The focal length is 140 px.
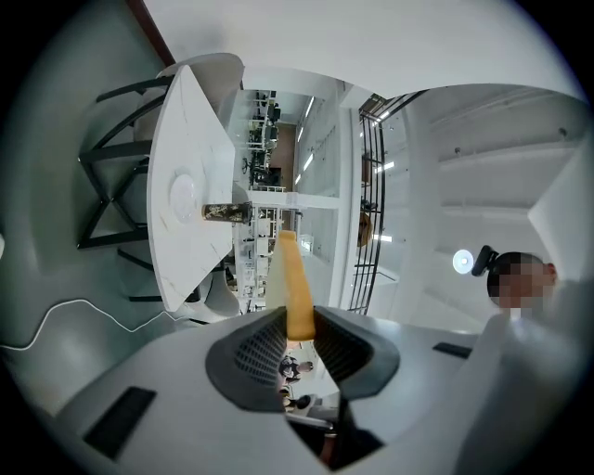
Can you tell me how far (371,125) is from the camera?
3011 millimetres

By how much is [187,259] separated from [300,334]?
476 millimetres

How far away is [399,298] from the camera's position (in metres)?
3.44

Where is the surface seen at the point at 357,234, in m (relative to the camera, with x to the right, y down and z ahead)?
(1.283, -0.066, 2.865)

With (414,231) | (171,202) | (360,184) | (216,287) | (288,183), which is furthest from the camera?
(288,183)

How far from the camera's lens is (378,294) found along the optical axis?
11.633 ft

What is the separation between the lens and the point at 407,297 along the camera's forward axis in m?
3.22

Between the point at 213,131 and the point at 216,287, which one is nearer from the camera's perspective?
the point at 213,131

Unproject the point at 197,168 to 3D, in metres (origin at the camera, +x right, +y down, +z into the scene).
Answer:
(-0.361, -0.248, 0.411)

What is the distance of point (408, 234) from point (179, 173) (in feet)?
15.10

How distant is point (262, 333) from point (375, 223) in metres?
3.71

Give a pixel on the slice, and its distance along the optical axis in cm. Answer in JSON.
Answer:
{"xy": [292, 278], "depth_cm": 11.9}

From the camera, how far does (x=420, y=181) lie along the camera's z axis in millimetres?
2892

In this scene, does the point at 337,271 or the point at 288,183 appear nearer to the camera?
the point at 337,271

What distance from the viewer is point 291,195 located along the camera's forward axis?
2552mm

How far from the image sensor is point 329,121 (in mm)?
3295

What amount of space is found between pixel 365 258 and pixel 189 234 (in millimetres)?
3571

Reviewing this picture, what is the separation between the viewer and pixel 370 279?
11.204 ft
